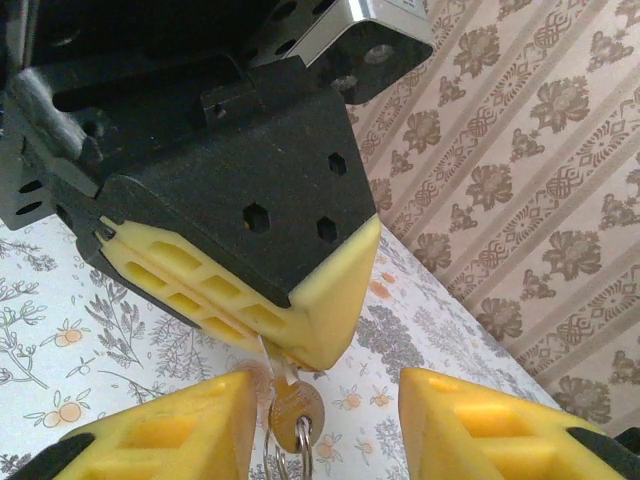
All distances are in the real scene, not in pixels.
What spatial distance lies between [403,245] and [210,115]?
2.019 feet

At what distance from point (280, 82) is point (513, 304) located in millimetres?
567

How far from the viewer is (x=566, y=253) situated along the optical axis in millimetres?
512

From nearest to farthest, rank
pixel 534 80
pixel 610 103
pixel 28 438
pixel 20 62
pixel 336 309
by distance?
pixel 20 62, pixel 336 309, pixel 28 438, pixel 610 103, pixel 534 80

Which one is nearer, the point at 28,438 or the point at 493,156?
the point at 28,438

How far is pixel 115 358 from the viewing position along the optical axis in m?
0.286

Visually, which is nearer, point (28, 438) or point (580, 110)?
point (28, 438)

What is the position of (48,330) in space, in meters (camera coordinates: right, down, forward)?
(-0.198, 0.065, 0.278)

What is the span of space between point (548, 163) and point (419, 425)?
1.772 ft

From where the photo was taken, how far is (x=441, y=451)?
2.49 inches

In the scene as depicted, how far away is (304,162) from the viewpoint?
8.3 cm

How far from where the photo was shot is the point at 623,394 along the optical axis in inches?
19.08

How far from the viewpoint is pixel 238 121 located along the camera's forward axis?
0.079m

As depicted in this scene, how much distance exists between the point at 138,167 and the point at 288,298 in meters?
0.035

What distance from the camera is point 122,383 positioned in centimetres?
27.5

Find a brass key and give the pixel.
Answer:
(297, 410)

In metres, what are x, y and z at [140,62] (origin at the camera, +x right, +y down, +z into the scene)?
(-0.036, -0.035, 0.077)

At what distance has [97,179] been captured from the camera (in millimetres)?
67
